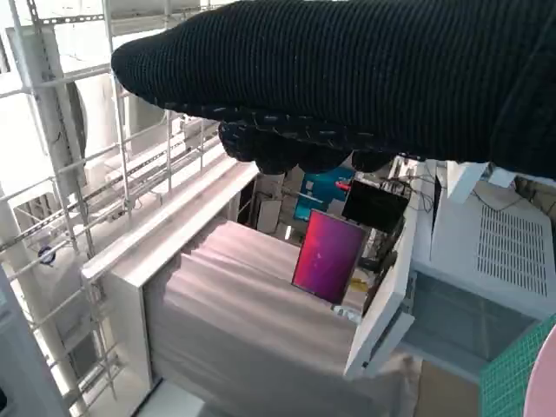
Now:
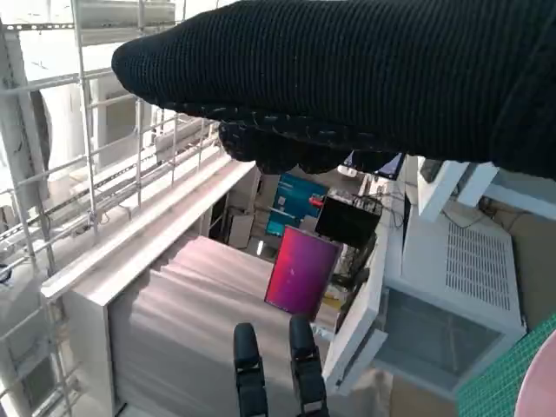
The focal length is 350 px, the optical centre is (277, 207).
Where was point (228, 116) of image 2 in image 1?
on the gripper
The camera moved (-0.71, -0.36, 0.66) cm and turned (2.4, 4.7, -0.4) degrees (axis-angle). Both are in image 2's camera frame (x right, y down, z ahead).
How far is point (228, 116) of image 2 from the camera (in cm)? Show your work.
In image 1: it moves with the camera, so can't triangulate
Depth by eye ~ 7.8 cm
